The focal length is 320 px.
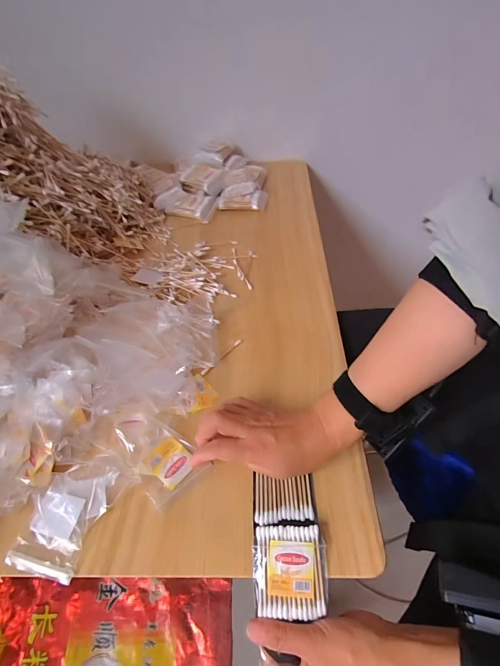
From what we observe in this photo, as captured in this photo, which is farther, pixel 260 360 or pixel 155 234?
pixel 155 234

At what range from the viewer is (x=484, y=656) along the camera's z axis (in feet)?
0.595

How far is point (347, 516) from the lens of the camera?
0.283 m

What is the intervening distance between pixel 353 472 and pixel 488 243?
0.224 meters

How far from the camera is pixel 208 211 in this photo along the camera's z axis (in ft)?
2.105

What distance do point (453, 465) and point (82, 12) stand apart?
2.181 feet

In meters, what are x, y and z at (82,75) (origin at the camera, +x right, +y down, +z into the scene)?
(-0.244, -0.362, 0.543)

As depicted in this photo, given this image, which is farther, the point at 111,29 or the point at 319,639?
the point at 111,29

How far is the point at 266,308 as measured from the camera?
48.3 cm

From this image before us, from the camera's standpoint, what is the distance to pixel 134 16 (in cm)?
42.3

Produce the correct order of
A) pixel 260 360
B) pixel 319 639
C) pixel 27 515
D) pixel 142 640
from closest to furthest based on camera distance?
pixel 319 639, pixel 27 515, pixel 260 360, pixel 142 640

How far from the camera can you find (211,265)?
539mm

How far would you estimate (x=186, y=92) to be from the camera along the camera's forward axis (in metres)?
0.561

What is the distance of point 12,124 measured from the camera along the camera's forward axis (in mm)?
510

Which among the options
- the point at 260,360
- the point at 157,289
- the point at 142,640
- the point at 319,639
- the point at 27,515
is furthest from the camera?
the point at 142,640

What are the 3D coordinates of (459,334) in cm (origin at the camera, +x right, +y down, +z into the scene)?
(15.3, 0.5, 23.6)

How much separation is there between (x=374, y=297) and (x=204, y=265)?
1.810 ft

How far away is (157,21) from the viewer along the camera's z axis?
0.423m

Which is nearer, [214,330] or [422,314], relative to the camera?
[422,314]

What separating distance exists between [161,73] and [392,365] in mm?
522

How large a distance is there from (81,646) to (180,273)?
0.777m

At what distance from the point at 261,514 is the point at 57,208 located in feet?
1.714

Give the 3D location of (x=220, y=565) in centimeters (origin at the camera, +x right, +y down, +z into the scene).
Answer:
(-2.6, 20.9, 25.0)
